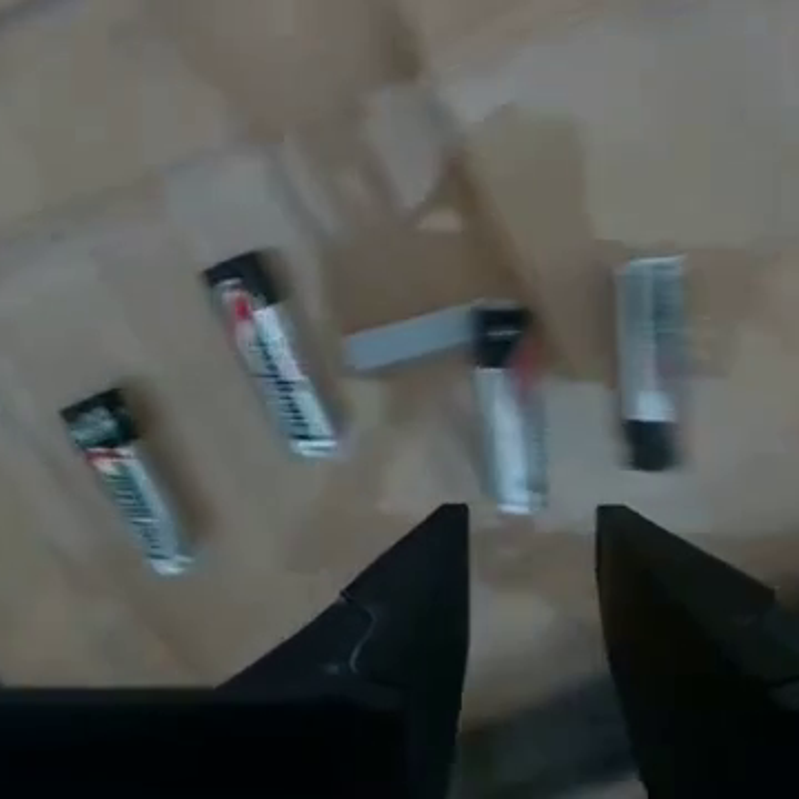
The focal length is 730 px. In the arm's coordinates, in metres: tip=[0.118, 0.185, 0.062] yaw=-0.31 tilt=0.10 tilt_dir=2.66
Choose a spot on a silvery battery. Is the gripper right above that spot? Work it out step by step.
Silvery battery: at (98, 420)
Where the gripper would land: (539, 385)
Error right in the picture ~ -0.109 m
Error up in the picture ~ -0.011 m
Picture right, in the arm's axes = (cos(yaw), sin(yaw)) = (cos(-0.31), sin(-0.31)) = (0.952, -0.305)
Picture up, in the arm's axes = (-sin(yaw), cos(yaw)) = (0.305, 0.952)
Move = error right * picture right + error up * picture up = -0.109 * (0.952, -0.305) + (-0.011) * (0.305, 0.952) = (-0.107, 0.023) m
New position = tip + move = (0.118, 0.185) + (-0.107, 0.023) = (0.011, 0.208) m
Distance to move = sqrt((-0.107)**2 + 0.023**2) = 0.109 m
Lined up (within 0.02 m)? 0.109 >= 0.02, so no
